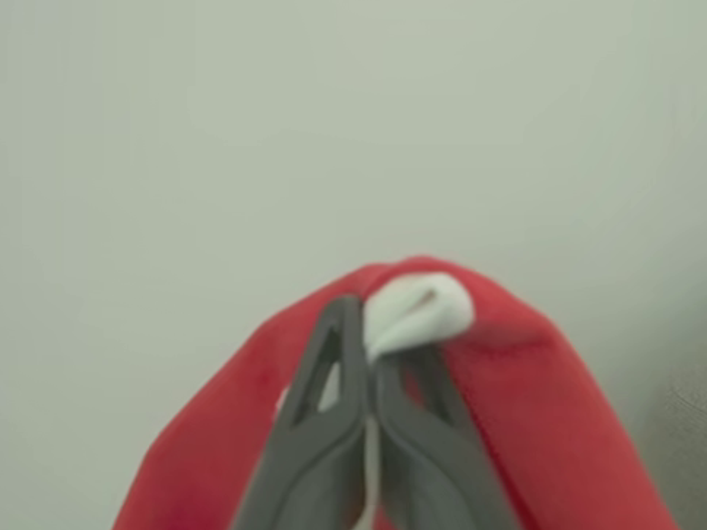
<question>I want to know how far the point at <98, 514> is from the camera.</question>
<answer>717 mm</answer>
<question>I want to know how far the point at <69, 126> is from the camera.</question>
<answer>643 mm</answer>
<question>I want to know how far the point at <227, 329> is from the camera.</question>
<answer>736 mm</answer>
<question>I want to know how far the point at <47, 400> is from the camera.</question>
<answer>680 mm</answer>
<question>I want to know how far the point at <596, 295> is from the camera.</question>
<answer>935 mm</answer>
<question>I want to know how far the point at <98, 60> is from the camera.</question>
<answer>639 mm</answer>
